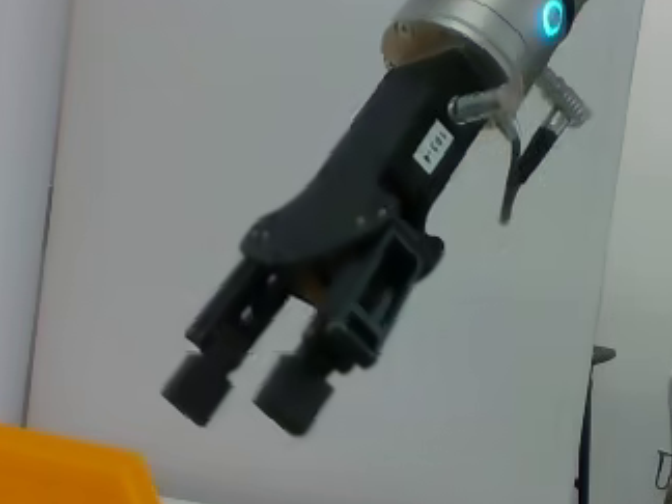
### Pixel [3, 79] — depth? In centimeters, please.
81.4 cm.

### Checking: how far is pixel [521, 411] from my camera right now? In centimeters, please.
86.0 cm.

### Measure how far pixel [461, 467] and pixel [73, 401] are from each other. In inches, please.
11.0 in.

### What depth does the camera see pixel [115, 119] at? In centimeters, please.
89.3 cm.

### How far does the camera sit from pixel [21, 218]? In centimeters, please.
86.9 cm.

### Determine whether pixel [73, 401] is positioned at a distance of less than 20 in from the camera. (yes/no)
No.

